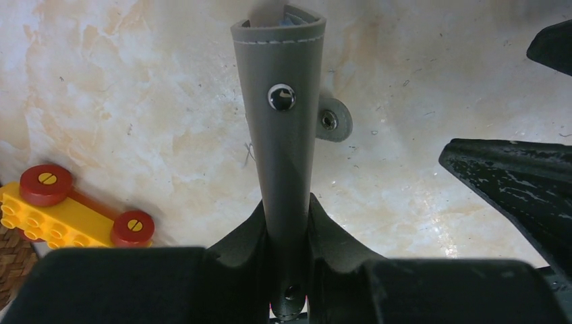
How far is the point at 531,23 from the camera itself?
0.116 metres

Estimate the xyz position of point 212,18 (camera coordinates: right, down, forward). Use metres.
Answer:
(-0.036, -0.067, 0.135)

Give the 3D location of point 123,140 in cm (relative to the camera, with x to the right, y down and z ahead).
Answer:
(-10.5, -1.4, 18.2)

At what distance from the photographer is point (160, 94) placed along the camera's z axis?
0.527ft

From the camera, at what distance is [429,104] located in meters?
0.140

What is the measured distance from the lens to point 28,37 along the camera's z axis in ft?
0.508

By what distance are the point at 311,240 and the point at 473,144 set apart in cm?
5.9

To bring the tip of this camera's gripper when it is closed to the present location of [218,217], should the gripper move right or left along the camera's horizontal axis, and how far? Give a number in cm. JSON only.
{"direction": "left", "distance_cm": 5.1}

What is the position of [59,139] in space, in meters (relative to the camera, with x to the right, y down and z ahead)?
(-0.153, -0.015, 0.191)

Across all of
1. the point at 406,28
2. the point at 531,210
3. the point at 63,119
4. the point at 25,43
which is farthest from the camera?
the point at 63,119

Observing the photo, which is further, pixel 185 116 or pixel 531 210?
pixel 185 116

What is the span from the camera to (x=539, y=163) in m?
0.071

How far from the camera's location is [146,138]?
0.586 ft

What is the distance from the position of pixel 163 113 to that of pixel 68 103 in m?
0.062

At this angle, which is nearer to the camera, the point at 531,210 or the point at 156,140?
the point at 531,210

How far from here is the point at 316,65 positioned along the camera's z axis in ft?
0.233

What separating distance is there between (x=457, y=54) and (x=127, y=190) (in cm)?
21.6

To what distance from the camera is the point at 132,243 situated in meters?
0.200

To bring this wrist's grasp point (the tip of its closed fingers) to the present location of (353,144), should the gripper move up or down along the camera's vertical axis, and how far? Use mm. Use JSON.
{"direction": "up", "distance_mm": 29}

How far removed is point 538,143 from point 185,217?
202 millimetres

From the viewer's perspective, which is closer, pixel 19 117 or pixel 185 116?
pixel 185 116

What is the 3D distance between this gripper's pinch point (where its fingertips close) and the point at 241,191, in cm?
5.1

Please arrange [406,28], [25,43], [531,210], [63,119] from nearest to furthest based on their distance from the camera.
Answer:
[531,210]
[406,28]
[25,43]
[63,119]

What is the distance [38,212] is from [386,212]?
0.227 metres

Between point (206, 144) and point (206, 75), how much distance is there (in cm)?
4.2

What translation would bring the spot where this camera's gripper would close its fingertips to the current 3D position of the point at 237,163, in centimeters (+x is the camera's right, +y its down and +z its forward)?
(-3.3, -1.9, 2.8)

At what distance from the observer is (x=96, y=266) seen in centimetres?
3.2
